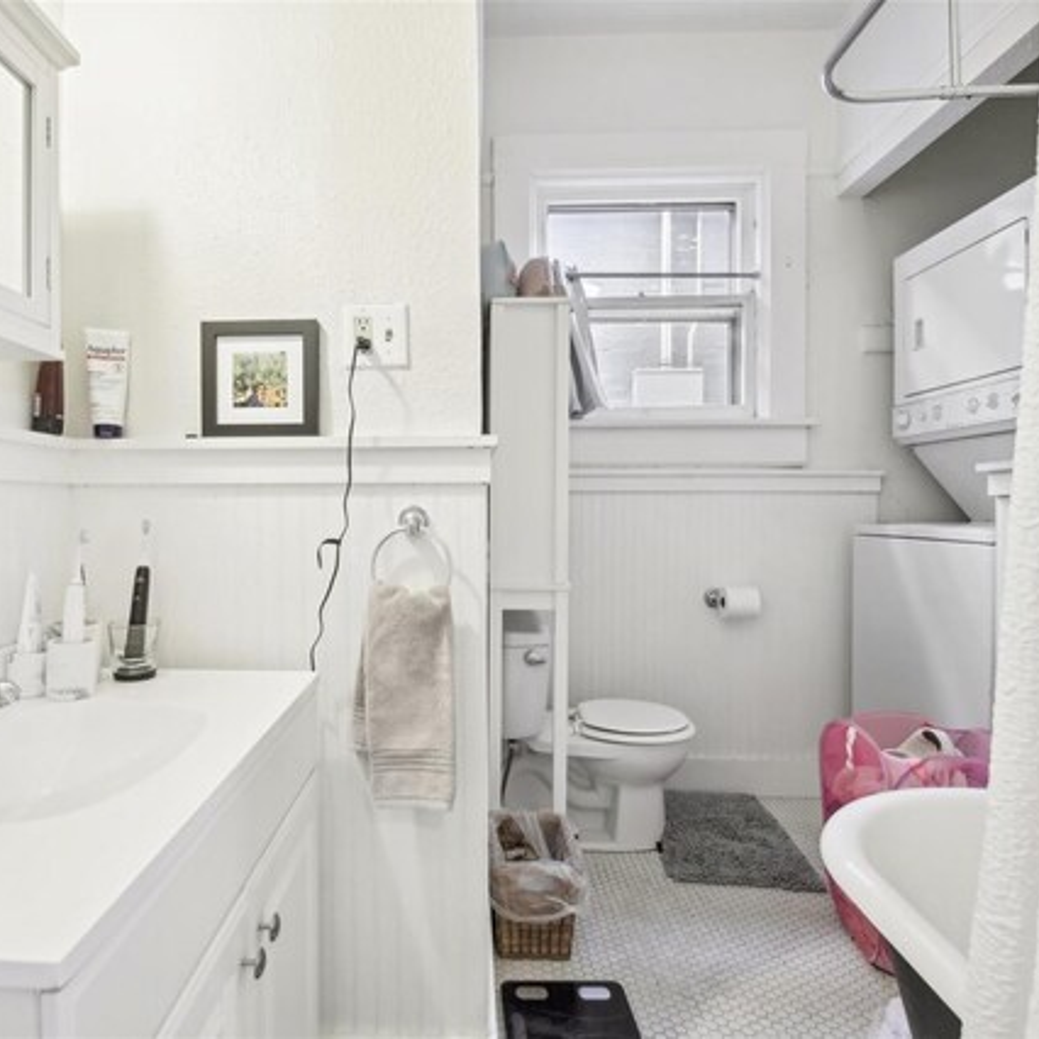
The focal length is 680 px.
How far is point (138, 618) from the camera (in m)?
1.153
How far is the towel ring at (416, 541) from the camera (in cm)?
122.9
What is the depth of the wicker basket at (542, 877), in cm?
154.7
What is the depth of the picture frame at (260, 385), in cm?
124.2
